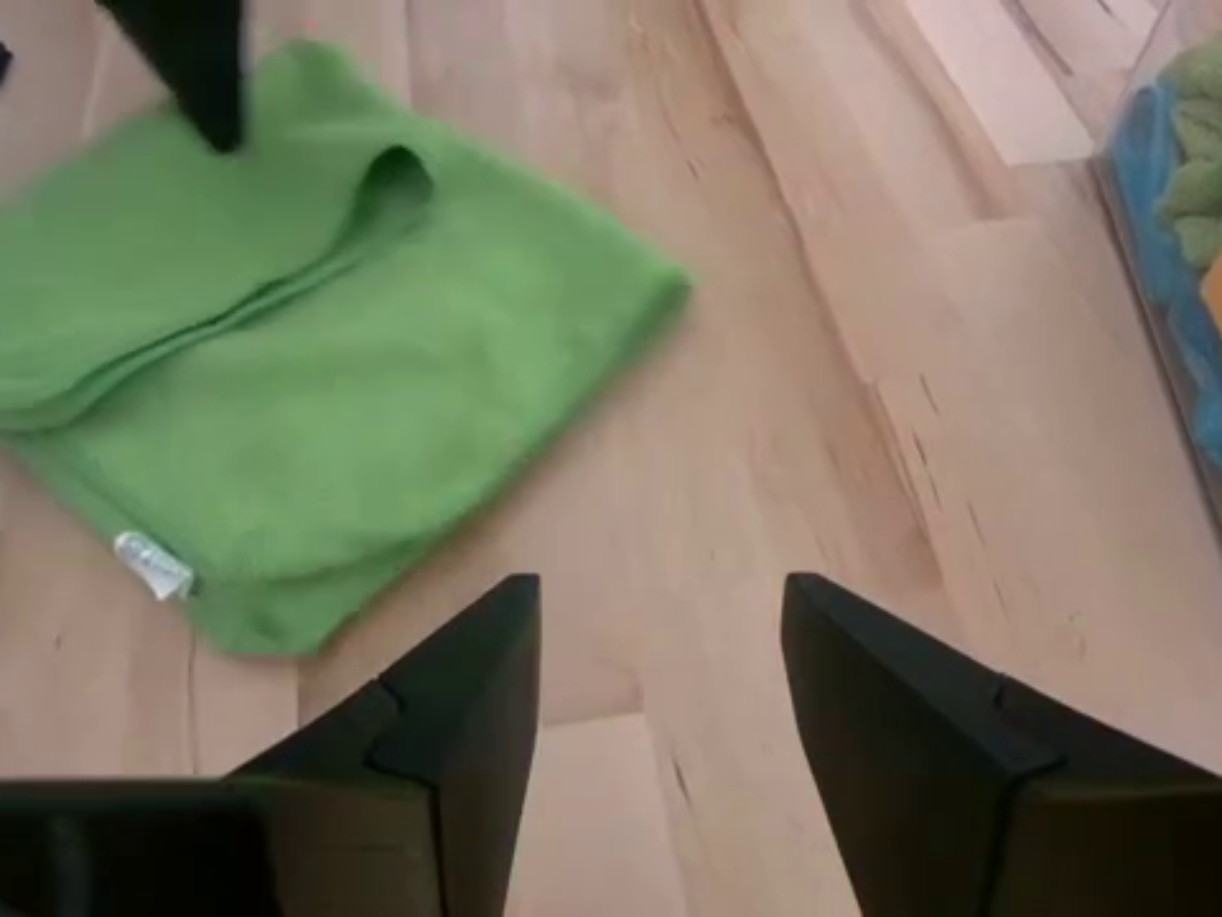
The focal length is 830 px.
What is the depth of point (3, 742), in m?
0.219
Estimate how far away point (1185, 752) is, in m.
0.216
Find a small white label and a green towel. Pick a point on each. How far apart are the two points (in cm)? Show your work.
Small white label: pixel (171, 576), depth ≈ 24.0 cm
Green towel: pixel (278, 334), depth ≈ 28.7 cm
Difference across the image ≈ 7.9 cm
Depth difference = 28.7 - 24.0 = 4.7 cm
Distance = √(difference across the image² + depth difference²) = √(7.9² + 4.7²) = 9.2 cm
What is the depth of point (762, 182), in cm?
32.4
